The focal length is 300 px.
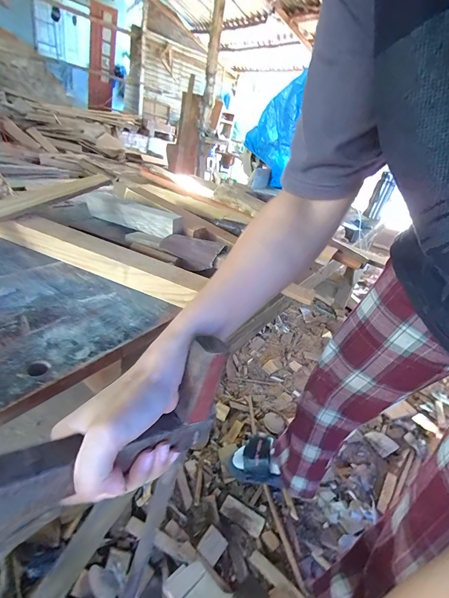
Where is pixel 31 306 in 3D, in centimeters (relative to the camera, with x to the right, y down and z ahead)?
(-23.7, 0.9, 36.5)

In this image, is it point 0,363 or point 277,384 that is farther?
point 277,384

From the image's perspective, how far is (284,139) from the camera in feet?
4.080

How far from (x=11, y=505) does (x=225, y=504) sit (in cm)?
89.1

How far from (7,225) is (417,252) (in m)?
0.617

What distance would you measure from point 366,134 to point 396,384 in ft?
1.428

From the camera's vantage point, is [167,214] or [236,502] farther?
[236,502]

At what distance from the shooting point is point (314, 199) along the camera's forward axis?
0.305 m

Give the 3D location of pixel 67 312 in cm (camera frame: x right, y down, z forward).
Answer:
(-19.6, 1.7, 36.9)

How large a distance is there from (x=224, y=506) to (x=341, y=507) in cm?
35.2

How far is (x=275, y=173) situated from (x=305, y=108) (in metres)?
1.121

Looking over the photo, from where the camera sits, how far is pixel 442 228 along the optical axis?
0.197 m

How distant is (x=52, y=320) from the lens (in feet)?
1.155

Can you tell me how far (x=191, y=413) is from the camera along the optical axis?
9.22 inches

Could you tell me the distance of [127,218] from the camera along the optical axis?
0.574 metres

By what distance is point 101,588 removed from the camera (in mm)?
682

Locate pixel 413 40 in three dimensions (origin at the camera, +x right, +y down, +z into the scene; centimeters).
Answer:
(10.6, -14.5, 16.7)

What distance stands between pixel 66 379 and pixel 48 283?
0.172m

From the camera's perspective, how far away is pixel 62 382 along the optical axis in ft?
0.969

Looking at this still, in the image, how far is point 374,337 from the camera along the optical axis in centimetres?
51.9

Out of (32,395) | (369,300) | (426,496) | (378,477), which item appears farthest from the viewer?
(378,477)

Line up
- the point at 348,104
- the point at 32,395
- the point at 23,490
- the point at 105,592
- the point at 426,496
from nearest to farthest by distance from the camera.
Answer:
the point at 23,490
the point at 348,104
the point at 32,395
the point at 426,496
the point at 105,592

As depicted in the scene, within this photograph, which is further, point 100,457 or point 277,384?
point 277,384
